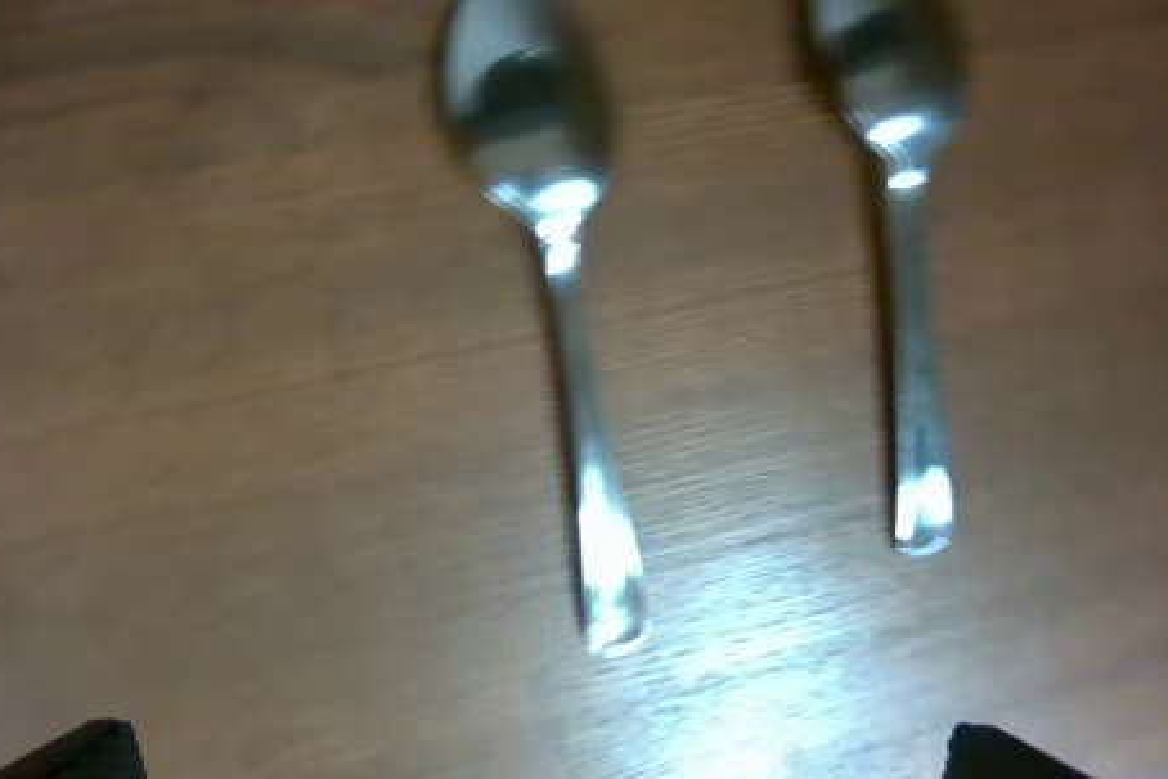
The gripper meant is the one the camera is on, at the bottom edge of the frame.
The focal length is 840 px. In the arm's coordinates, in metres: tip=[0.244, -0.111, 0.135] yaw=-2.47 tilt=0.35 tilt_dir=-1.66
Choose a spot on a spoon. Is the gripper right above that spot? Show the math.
Spoon: pixel (526, 106)
Where the gripper would land: (408, 494)
Error right in the picture ~ 0.032 m
Error up in the picture ~ 0.103 m
Picture right, in the arm's axes = (cos(yaw), sin(yaw)) = (cos(-2.47), sin(-2.47)) = (-0.783, -0.622)
Picture up, in the arm's axes = (-sin(yaw), cos(yaw)) = (0.622, -0.783)
Move = error right * picture right + error up * picture up = 0.032 * (-0.783, -0.622) + 0.103 * (0.622, -0.783) = (0.039, -0.101) m
New position = tip + move = (0.244, -0.111) + (0.039, -0.101) = (0.283, -0.212) m
Length of the move = sqrt(0.039**2 + (-0.101)**2) = 0.108 m
Lined up (within 0.02 m)? 0.108 >= 0.02, so no
